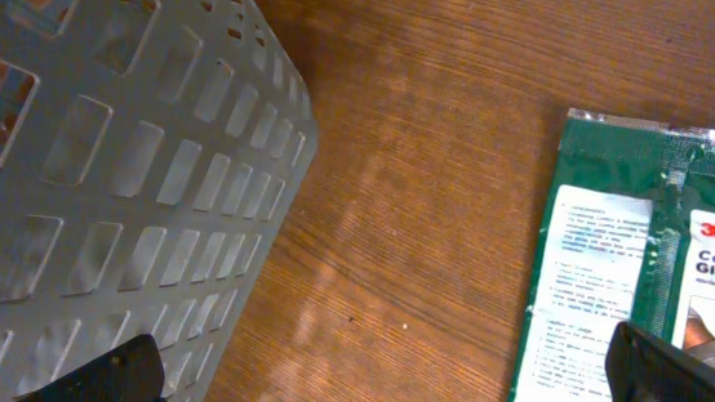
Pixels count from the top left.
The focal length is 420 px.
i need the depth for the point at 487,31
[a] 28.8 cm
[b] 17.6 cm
a
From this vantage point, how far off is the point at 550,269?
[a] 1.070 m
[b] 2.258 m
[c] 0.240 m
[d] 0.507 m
c
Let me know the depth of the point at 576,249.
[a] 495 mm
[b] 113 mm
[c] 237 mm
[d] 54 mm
c
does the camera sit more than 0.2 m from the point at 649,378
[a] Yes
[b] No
b
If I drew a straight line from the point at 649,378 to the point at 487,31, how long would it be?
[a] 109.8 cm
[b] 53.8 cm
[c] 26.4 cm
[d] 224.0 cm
c
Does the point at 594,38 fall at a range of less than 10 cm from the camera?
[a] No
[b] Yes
a
